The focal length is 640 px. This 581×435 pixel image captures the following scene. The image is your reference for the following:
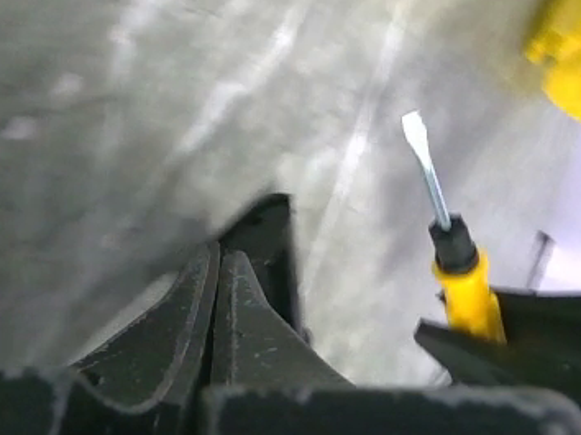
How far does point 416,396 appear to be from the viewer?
0.035 metres

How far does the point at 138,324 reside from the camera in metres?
0.097

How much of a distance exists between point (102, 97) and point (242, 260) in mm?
44

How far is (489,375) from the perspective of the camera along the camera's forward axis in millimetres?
234

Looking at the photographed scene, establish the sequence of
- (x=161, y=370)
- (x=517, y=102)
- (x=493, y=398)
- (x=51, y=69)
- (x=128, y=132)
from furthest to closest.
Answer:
(x=517, y=102), (x=128, y=132), (x=51, y=69), (x=161, y=370), (x=493, y=398)

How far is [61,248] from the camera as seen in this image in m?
0.120

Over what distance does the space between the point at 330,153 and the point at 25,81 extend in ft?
0.365

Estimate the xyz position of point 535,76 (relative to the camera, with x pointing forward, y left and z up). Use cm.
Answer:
(36.4, -13.7, 7.9)

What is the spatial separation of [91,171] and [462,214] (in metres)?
0.275

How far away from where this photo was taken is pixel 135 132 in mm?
123

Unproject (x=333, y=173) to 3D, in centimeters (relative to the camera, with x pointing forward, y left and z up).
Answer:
(20.3, -1.3, 1.4)

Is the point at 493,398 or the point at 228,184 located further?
the point at 228,184

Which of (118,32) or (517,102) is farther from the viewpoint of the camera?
(517,102)

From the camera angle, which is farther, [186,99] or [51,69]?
[186,99]

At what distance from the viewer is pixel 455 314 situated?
240 mm

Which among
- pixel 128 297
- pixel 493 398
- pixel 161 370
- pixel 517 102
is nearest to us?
pixel 493 398

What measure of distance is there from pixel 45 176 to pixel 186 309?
34 mm

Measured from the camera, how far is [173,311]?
10.2 centimetres

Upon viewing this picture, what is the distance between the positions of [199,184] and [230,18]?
38 mm

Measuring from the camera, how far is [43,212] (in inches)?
4.41

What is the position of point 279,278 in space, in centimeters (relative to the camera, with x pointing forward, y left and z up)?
(17.0, 0.3, -1.6)

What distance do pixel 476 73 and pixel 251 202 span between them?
0.493 ft

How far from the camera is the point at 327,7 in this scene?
0.523ft
